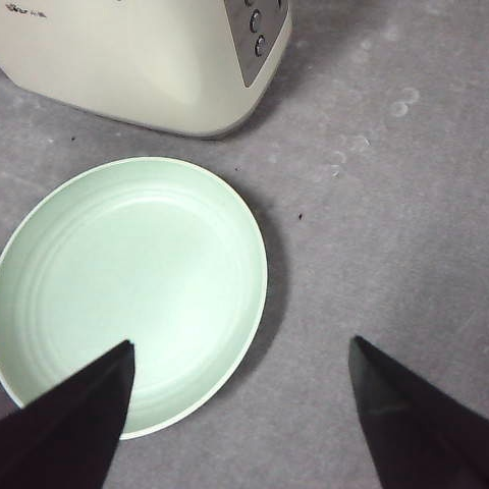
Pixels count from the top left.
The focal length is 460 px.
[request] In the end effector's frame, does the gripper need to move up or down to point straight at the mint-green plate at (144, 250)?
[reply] down
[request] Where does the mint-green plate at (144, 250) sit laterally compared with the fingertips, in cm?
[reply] left: 7.5 cm
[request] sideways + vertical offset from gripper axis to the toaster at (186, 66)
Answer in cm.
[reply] left: 3.6 cm / up: 7.1 cm
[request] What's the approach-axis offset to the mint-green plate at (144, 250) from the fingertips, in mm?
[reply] about 220 mm
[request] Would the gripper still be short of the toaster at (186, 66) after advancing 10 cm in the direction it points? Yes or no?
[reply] yes
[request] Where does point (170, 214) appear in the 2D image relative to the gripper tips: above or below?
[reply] above
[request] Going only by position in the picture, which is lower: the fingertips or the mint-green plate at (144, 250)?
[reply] the fingertips
